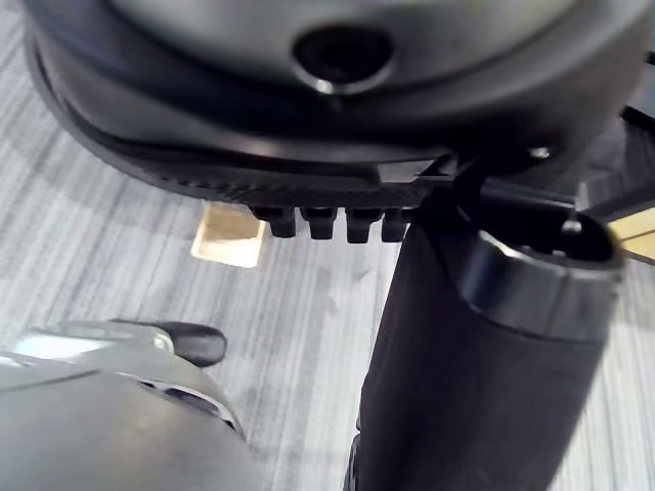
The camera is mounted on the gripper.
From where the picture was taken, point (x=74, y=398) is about 12.5 cm away.
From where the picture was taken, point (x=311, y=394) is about 56.8 cm away.
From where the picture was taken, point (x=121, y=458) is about 10.9 cm away.
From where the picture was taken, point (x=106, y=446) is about 10.9 cm away.
